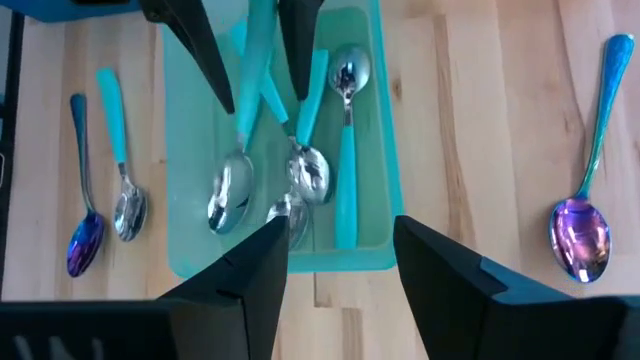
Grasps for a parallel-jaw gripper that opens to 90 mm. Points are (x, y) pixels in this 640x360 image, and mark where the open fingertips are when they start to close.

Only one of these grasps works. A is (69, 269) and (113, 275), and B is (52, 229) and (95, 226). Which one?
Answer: A

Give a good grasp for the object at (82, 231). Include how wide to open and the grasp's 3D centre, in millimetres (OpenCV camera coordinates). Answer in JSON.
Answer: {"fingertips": [[65, 239], [120, 245]], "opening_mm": 70, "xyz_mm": [-240, 66, 341]}

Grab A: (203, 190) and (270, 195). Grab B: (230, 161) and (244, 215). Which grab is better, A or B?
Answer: A

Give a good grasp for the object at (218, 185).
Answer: [[210, 190], [263, 197]]

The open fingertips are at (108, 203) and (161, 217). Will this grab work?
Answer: Yes

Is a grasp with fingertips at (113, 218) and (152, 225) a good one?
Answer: Yes

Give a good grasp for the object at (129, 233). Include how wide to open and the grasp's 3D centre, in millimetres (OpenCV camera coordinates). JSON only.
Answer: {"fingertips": [[111, 209], [155, 219]], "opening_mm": 55, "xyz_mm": [-193, 35, 338]}

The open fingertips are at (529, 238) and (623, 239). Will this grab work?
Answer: Yes

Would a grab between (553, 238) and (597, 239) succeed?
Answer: No

